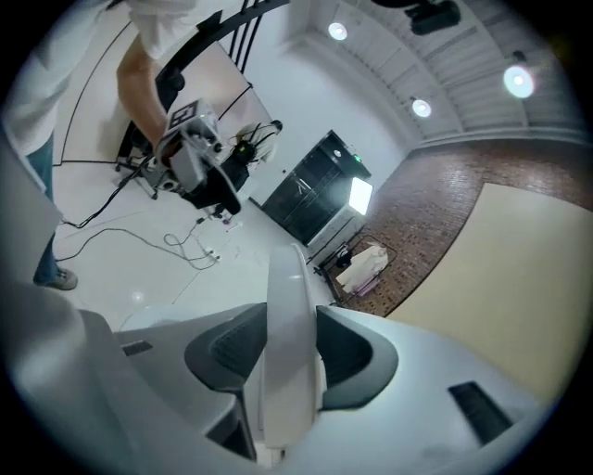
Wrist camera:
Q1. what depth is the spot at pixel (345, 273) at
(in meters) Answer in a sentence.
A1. I'd estimate 2.51m.

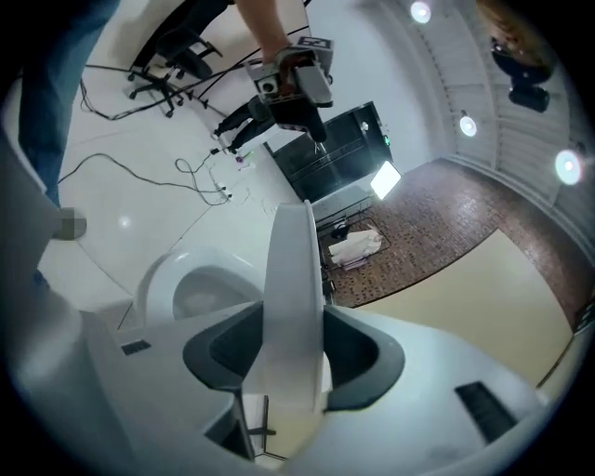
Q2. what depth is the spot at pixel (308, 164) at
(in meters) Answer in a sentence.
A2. I'd estimate 3.79m.

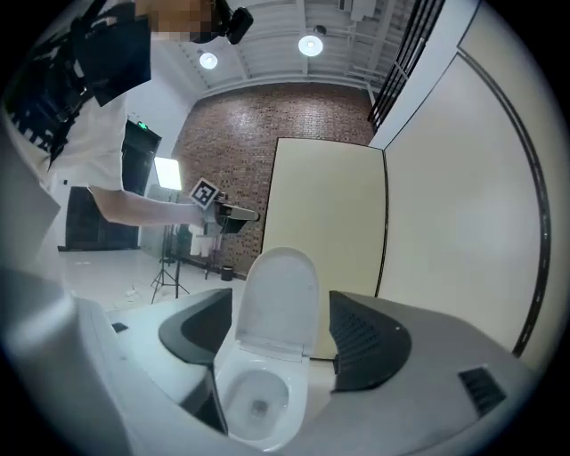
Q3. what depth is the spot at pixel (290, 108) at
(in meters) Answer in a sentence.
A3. I'd estimate 2.72m.

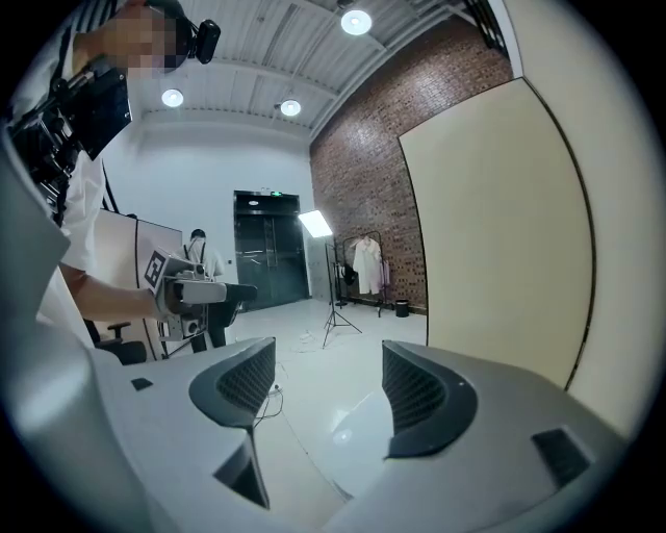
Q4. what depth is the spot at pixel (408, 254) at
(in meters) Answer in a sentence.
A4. I'd estimate 2.45m.

